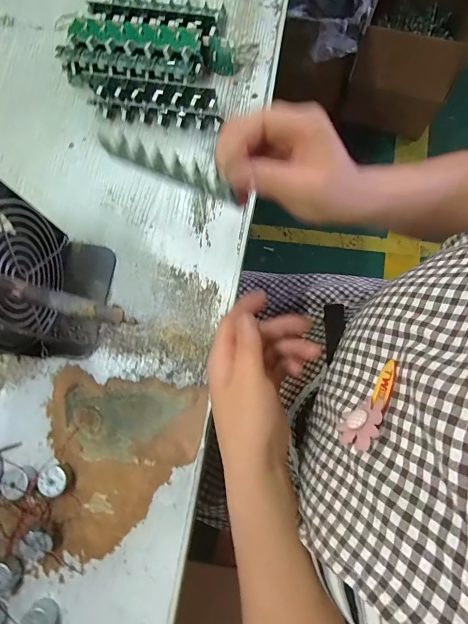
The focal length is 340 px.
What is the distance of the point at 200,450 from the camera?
0.973 feet

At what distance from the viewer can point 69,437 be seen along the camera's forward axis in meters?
0.302

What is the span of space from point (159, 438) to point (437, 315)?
0.237 metres

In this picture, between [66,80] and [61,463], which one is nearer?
[61,463]

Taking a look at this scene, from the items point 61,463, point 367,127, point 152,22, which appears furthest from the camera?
point 367,127

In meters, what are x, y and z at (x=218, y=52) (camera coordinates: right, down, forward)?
(-0.016, -0.271, 0.357)

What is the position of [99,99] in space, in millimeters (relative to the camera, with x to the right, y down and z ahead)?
(-137, -216, 350)

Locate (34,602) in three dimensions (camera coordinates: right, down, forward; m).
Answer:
(-0.160, 0.232, 0.274)

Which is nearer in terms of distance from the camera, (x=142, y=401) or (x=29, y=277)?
(x=29, y=277)

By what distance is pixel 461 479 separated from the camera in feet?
0.526

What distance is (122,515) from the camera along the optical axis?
0.944 ft

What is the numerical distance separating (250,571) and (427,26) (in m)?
1.454

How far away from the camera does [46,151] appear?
0.362m

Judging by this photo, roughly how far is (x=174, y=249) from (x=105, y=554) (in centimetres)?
26.9

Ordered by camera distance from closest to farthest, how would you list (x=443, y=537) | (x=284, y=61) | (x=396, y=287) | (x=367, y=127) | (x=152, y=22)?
1. (x=443, y=537)
2. (x=396, y=287)
3. (x=152, y=22)
4. (x=284, y=61)
5. (x=367, y=127)

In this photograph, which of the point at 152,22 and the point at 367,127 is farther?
the point at 367,127

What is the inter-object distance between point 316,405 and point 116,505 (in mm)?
190

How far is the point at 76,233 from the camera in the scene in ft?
1.110

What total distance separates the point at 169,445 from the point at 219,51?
393 millimetres

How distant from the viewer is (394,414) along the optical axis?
0.214m

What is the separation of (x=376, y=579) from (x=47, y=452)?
0.875ft

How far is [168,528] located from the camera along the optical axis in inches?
11.20

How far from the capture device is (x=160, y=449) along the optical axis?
29.7 cm
